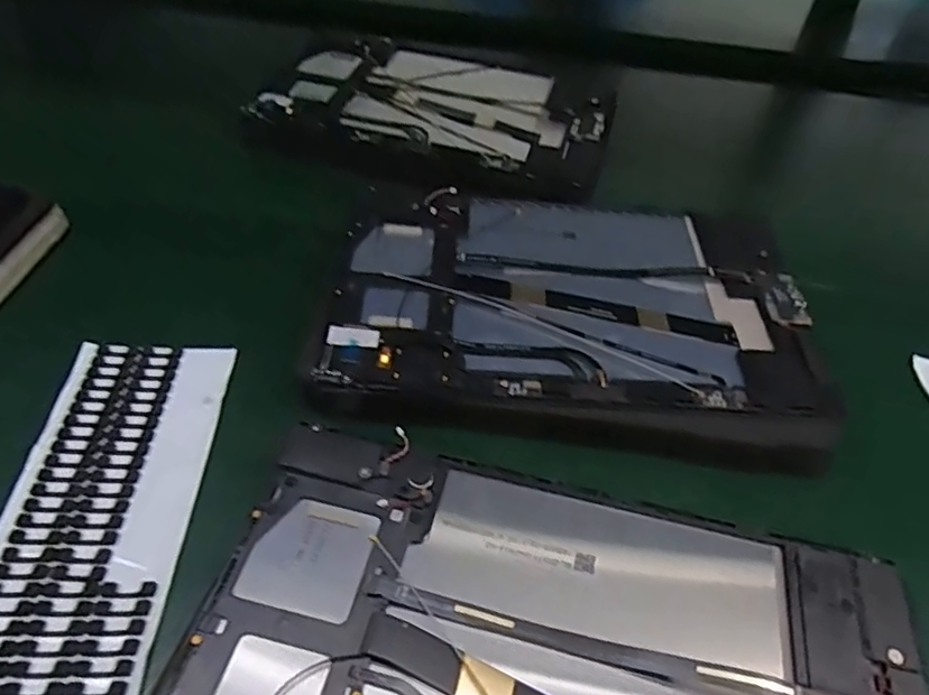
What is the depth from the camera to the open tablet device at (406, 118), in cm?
48.7
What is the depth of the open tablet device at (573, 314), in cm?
34.8
